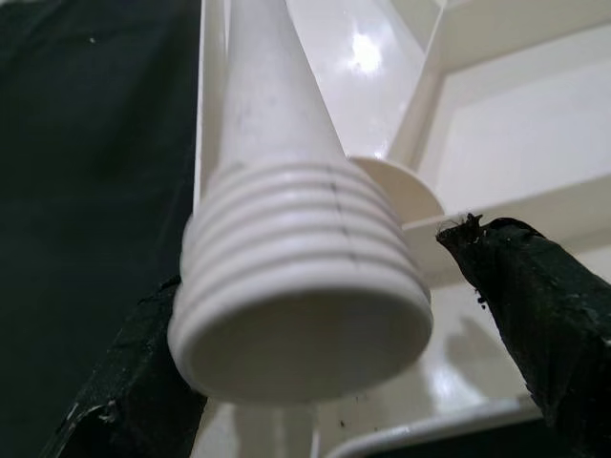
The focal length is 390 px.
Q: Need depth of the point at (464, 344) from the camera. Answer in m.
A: About 0.139 metres
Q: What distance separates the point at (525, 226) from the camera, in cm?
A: About 9.0 centimetres
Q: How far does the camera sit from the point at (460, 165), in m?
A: About 0.197 metres
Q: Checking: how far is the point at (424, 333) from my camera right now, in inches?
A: About 2.9 inches
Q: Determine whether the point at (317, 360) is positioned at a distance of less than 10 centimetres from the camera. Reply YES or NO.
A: YES
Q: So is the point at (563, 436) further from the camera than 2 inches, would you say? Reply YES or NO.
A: YES
